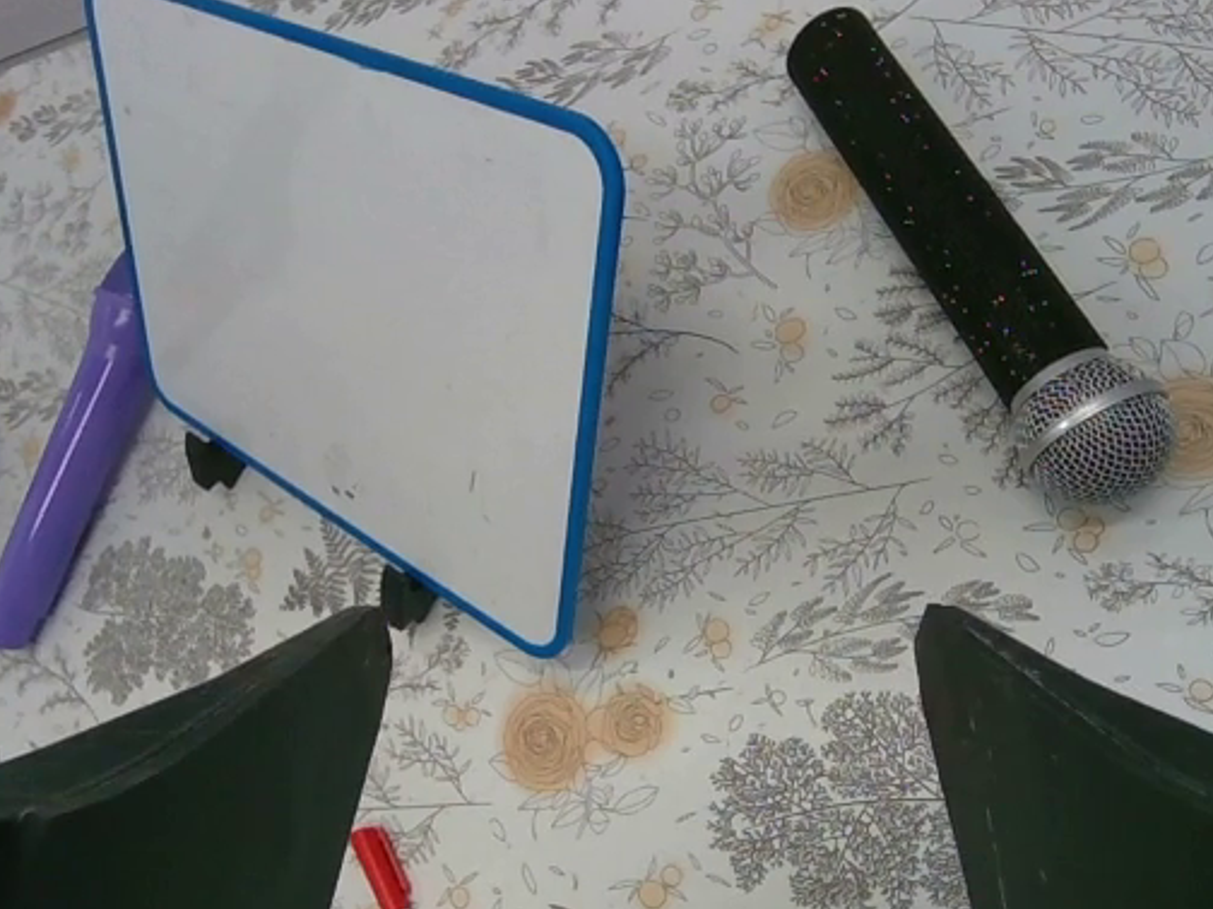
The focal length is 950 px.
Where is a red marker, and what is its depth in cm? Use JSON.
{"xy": [374, 845], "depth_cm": 41.3}
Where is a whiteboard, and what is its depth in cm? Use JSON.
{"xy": [374, 236], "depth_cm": 34.8}
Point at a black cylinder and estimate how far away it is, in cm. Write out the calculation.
Position in the image: (1021, 321)
Edge pixels: (891, 230), (977, 170)
Span in pixels = sqrt((977 - 891)^2 + (230 - 170)^2) = 105 px
Physical span: about 3.8 cm
Distance from the camera = focal length * physical span / span in pixels = 950 * 3.8 / 105 = 34.4 cm
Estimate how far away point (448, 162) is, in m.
0.311
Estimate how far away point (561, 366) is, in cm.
31.5
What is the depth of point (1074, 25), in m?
0.384
